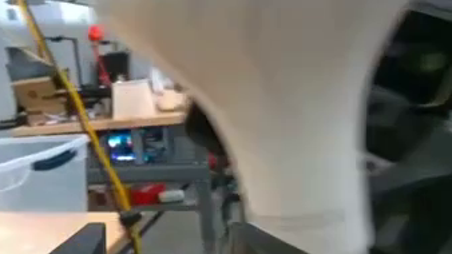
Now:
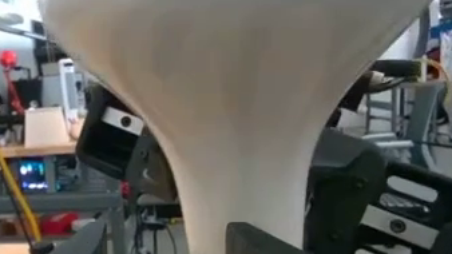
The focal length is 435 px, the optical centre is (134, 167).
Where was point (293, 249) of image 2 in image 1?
on the gripper
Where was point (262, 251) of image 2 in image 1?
on the gripper
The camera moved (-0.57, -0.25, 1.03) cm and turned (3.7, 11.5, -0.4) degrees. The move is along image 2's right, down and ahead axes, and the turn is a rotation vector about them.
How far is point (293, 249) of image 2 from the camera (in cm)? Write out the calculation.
Same point in image 1: it moves with the camera, so can't triangulate
Depth ≈ 8.8 cm
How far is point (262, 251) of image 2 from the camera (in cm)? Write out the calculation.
Same point in image 1: it moves with the camera, so can't triangulate
Depth ≈ 8.7 cm
